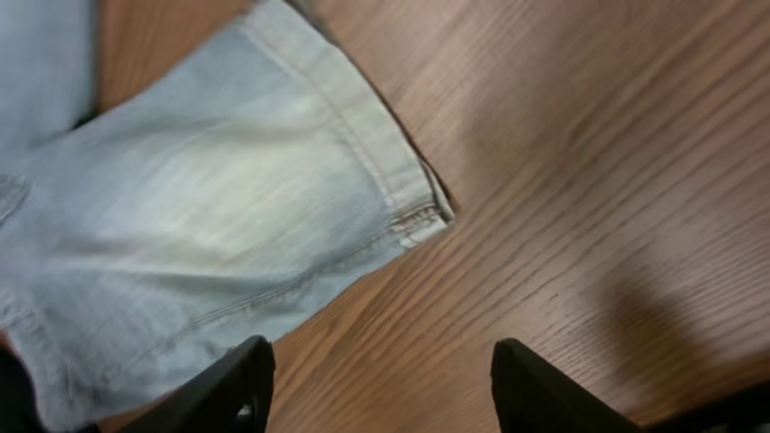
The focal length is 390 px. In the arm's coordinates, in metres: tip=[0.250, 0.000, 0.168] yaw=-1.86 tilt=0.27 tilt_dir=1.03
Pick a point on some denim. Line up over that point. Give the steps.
Denim: at (201, 212)
Spot straight below the gripper: (453, 176)
Offset right in the picture ≈ -0.203 m
Offset up in the picture ≈ -0.047 m
Picture right, in the arm's axes = (cos(yaw), sin(yaw)) = (cos(-1.86), sin(-1.86)) = (-0.285, -0.958)
Picture up, in the arm's axes = (-sin(yaw), cos(yaw)) = (0.958, -0.285)
Move = offset right × picture right + offset up × picture up = -0.203 × (-0.285, -0.958) + (-0.047) × (0.958, -0.285) = (0.013, 0.208) m
Goal = tip + move = (0.250, 0.000) + (0.013, 0.208) = (0.263, 0.208) m
Distance to move = √(0.013² + 0.208²) = 0.208 m
Lined up before moving (within 0.02 m)? 0.208 ≥ 0.02, so no
